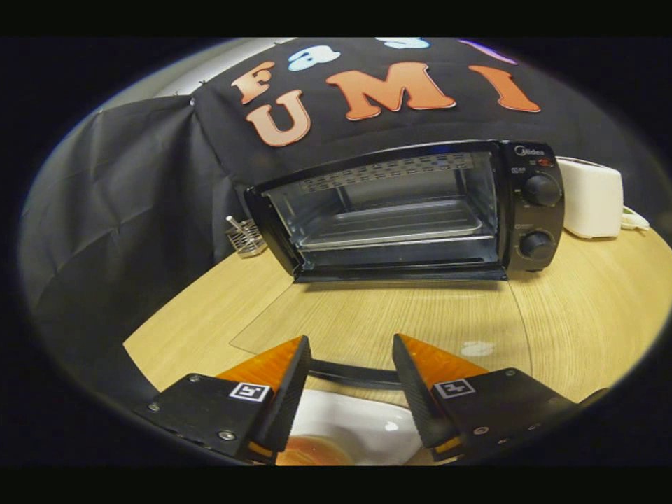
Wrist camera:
1. What depth would a depth sensor at the camera report for the dark handle bar at (354, 375) (centimeters)? Just the number.
15.9
2. Using depth, how far is the spot at (288, 219) from the black toaster oven at (529, 213) (centimeters)? Just the number.
29.8
3. How much distance separates the camera from the white plate at (361, 420) (centimeters)? Just the number.
12.8
4. Distance of the black toaster oven at (529, 213) from camera < 28cm? Reply YES or NO.
YES.
5. Estimate the distance between the camera and the spot at (377, 166). [centimeters] Just the number.
20.8
6. quick q: the spot at (472, 316) farther from cam than the spot at (323, 127)? Reply YES or NO.
NO.
